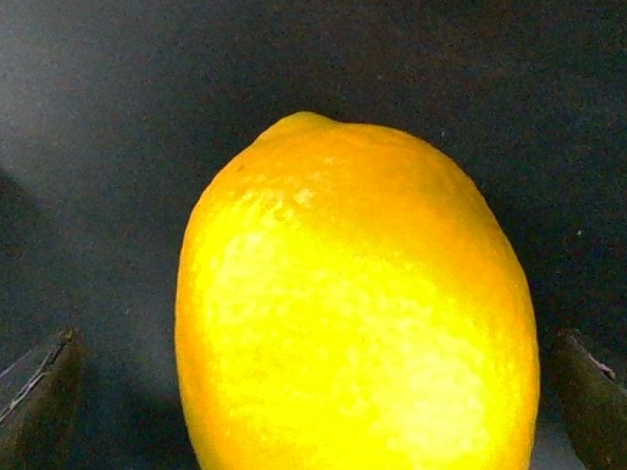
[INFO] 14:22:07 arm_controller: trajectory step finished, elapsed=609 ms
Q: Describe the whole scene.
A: A bright yellow lemon with orange-tinted edges fills much of the view and runs off the bottom of the photo. It rests on a dark, plain surface. The dark tips of what look like gripper fingers show at the lower left and lower right.
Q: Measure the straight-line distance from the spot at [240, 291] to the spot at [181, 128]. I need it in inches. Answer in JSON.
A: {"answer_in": 3.2}
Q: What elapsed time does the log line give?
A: The elapsed time is 609 ms.
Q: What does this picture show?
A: It shows a close-up of a bright yellow lemon on a dark surface.
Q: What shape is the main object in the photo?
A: Oval with a small pointed tip
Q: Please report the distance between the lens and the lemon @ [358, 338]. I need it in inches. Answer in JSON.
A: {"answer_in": 3.3}
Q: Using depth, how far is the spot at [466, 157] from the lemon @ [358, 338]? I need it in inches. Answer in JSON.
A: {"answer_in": 3.6}
